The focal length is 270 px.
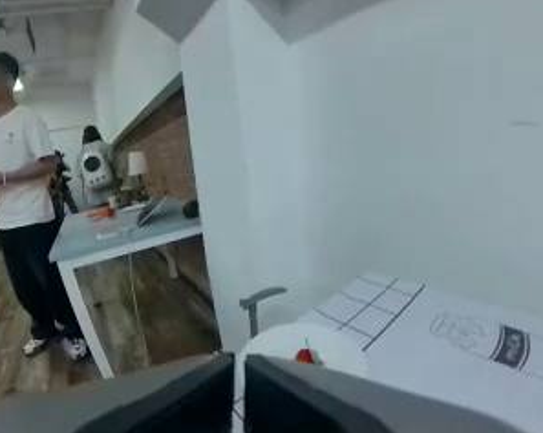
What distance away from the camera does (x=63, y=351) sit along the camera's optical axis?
130.0 centimetres

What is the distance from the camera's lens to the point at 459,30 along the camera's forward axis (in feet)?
1.311

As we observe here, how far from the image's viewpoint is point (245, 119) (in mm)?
706

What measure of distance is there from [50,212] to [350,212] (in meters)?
1.374

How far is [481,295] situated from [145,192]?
2.031m

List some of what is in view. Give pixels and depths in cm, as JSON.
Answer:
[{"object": "person", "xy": [21, 209], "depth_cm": 100.8}]

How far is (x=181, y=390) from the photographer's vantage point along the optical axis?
0.236 ft

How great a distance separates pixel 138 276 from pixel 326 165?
2191mm

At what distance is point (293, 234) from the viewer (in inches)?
34.01

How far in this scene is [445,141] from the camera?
0.489 metres

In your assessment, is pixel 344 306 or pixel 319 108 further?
pixel 319 108

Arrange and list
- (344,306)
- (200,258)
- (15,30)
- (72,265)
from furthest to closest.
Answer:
(15,30), (200,258), (72,265), (344,306)

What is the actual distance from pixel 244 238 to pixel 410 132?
53.3 cm

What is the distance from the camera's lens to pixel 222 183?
2.859 ft

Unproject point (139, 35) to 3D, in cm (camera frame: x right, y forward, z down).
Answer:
(-82.8, 147.4, -118.3)

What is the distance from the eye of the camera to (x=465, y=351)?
0.996ft

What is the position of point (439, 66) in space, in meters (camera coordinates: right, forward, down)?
(0.325, 0.453, -0.283)

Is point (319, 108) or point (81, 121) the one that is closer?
point (319, 108)
